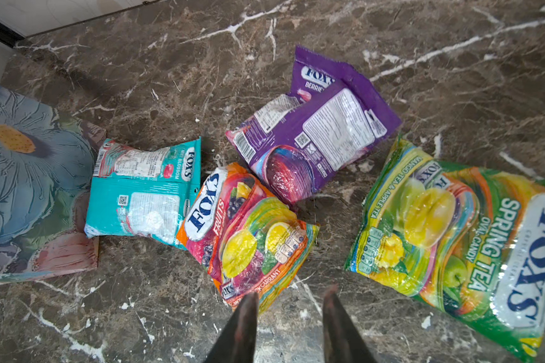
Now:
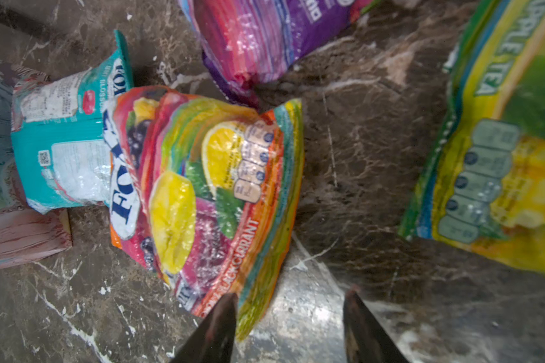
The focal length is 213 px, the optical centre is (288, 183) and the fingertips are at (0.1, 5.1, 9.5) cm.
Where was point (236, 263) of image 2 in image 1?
[261, 286]
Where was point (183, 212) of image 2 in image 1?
[246, 252]
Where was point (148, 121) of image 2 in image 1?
[243, 199]
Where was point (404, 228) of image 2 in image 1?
[345, 266]
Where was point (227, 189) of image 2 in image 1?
[272, 252]
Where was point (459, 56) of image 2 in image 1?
[366, 201]
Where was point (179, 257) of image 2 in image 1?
[235, 271]
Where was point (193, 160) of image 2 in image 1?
[262, 232]
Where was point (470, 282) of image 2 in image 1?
[371, 294]
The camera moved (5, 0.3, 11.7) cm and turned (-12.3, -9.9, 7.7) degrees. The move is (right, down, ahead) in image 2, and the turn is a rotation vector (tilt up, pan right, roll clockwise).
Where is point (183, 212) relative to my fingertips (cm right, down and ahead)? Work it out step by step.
In image 1: (246, 252)
Lens distortion: small
Corrected for the turn = (246, 252) rotated by (12.3, 9.9, -7.7) degrees = (290, 206)
Shift in x = 290 - 183 = 107 px
Pixels from centre = 290 - 288 = 2 px
Depth = (focal length * move right - pixels from centre * move ahead) / shift = (213 * 5 - 2 * 11.7) / 107 = (1065 - 23.4) / 107 = 1041.6 / 107 = 9.7 cm
Right of the camera = (x - centre x) * depth / focal length = (183 - 288) * 9.7 / 213 = -4.8 cm
Down from the camera = (y - centre y) * depth / focal length = (212 - 183) * 9.7 / 213 = 1.3 cm
Offset = (right, down, depth) - fingertips = (-4.8, 1.3, 9.7) - (0.1, 5.1, 9.5) = (-4.9, -3.8, 0.2) cm
Between the fingers? no
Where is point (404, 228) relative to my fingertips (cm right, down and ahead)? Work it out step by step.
In image 1: (345, 266)
Lens distortion: small, but non-square pixels can throw off triangulation
Depth ≈ 8.7 cm
Right of the camera = (x - centre x) * depth / focal length = (404 - 288) * 8.7 / 213 = 4.7 cm
Down from the camera = (y - centre y) * depth / focal length = (228 - 183) * 8.7 / 213 = 1.8 cm
Offset = (right, down, depth) - fingertips = (4.7, 1.8, 8.7) - (0.1, 5.1, 9.5) = (4.6, -3.3, -0.8) cm
Between the fingers? no
